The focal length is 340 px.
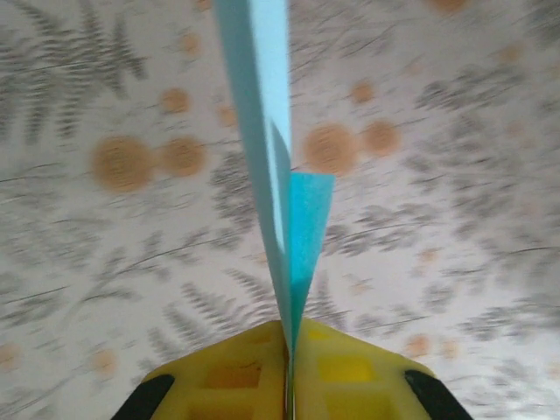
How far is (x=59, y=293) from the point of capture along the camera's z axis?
0.221 meters

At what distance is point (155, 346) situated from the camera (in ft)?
0.753

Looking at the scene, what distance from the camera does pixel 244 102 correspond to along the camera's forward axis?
0.806ft

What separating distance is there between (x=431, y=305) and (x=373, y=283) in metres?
0.052

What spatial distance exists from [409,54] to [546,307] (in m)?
0.236

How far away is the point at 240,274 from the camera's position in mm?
241

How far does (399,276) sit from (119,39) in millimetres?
265

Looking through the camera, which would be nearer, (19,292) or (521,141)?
(19,292)

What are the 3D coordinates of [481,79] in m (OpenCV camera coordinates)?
(0.164, -0.109, 0.279)

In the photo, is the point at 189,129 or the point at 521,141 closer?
the point at 189,129

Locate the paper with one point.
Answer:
(269,166)

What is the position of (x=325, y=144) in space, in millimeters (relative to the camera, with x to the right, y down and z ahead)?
(31, -49, 255)

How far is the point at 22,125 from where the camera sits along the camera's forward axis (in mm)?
222

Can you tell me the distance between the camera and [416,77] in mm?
269

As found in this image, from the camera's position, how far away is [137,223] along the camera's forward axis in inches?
9.10

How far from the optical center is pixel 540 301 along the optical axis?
0.279m

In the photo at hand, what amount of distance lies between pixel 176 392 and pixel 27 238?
21.9cm

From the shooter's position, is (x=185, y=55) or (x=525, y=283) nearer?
(x=185, y=55)
